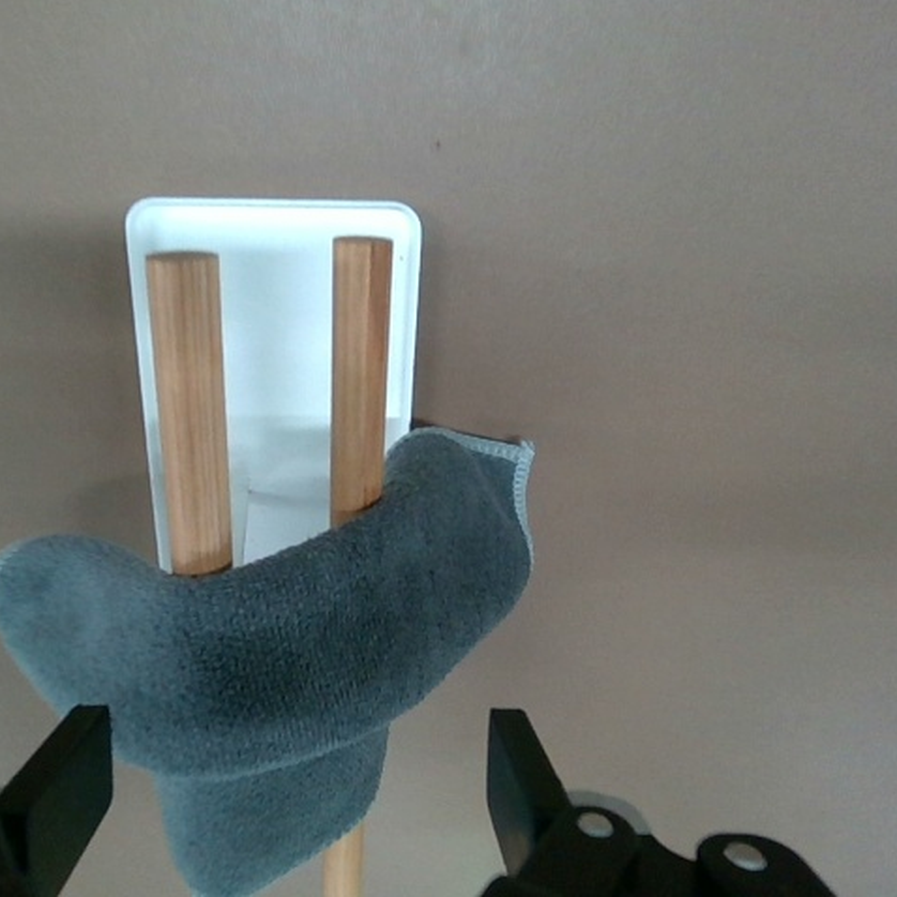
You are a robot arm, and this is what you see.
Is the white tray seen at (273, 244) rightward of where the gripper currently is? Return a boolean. false
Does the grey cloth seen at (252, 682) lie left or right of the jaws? left
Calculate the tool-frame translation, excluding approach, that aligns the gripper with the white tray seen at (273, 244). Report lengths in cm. left by 1.7, then up by 12.9
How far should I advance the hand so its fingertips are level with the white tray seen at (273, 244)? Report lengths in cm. 11.2
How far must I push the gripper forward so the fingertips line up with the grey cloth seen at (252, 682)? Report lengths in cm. 1.0
